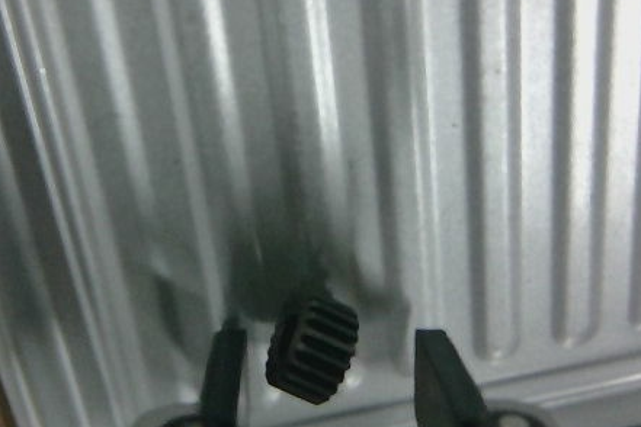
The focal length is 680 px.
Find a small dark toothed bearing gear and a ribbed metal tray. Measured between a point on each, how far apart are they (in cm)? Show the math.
Small dark toothed bearing gear: pixel (314, 337), depth ≈ 14.4 cm
Ribbed metal tray: pixel (234, 39), depth ≈ 13.3 cm
Difference across the image ≈ 6.4 cm
Depth difference = 14.4 - 13.3 = 1.1 cm
Distance = √(difference across the image² + depth difference²) = √(6.4² + 1.1²) = 6.5 cm
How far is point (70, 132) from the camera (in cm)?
13.5
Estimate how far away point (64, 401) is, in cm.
15.7
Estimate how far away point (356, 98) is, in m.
0.140
